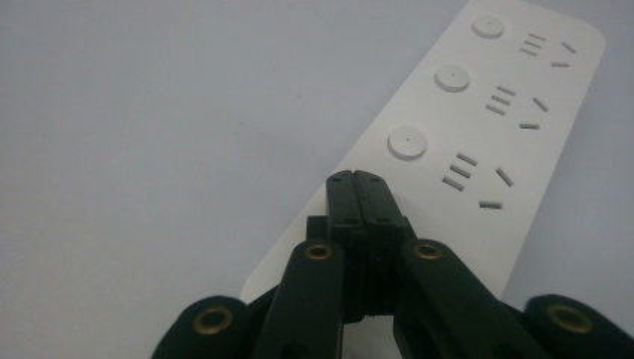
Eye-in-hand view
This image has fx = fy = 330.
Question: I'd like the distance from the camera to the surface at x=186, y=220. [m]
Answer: 0.144m.

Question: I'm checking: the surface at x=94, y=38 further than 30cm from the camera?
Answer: No.

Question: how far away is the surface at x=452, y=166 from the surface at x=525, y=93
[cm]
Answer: 5.5cm.

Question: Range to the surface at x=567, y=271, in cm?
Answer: 13.3cm.

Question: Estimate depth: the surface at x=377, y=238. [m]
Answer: 0.074m.

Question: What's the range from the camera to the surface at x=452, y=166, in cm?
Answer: 12.4cm.

